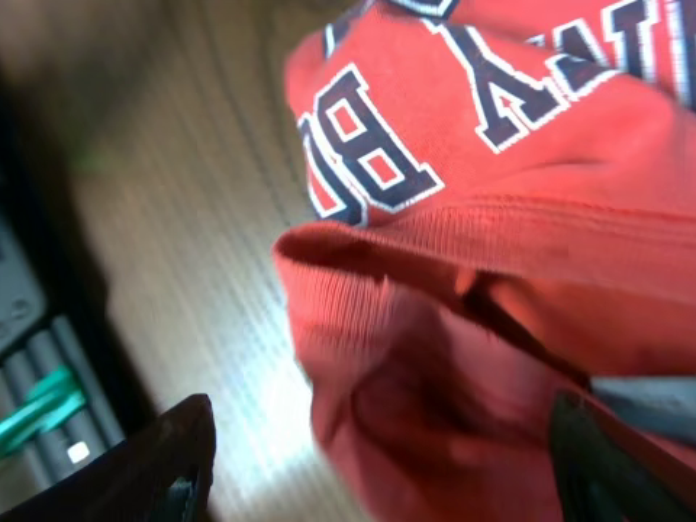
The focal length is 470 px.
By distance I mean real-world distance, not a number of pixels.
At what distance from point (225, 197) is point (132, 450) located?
6.70 inches

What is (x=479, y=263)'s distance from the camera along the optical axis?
0.379ft

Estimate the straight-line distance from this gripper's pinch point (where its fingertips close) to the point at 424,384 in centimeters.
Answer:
3.2

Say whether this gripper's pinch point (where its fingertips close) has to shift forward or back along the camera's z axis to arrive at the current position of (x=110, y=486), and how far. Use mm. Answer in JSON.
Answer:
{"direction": "back", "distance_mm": 32}

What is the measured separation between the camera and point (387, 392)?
0.390ft

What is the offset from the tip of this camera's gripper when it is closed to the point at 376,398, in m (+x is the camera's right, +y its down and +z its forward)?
(0.001, 0.000, 0.022)

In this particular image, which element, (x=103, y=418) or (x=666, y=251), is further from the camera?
(x=103, y=418)

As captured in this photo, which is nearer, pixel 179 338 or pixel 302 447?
pixel 302 447

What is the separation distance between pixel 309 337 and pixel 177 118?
0.569 feet

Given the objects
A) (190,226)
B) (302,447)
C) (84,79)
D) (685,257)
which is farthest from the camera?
(84,79)

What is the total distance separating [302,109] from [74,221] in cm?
18.1

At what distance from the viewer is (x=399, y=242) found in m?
0.12

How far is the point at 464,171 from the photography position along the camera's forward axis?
125mm

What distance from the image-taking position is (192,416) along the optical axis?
0.282ft

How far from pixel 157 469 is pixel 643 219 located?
0.11m

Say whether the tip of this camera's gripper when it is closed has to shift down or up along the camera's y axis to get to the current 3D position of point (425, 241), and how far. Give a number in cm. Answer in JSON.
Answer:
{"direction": "up", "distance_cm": 3.9}

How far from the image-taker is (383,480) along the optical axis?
0.11 metres

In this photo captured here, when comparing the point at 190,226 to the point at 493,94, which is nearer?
the point at 493,94

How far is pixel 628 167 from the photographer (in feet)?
0.33

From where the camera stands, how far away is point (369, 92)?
131 millimetres

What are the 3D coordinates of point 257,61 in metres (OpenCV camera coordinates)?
(-0.042, -0.093, 0.223)

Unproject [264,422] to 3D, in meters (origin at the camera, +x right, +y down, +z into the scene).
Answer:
(-0.038, 0.075, 0.221)

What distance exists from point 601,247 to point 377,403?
6.6 cm

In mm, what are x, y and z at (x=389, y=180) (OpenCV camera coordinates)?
(12, -23, 135)

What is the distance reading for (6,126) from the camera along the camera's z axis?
0.932 feet

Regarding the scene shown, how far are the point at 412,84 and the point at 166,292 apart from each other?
0.564ft

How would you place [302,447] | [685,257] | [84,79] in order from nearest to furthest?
[685,257]
[302,447]
[84,79]
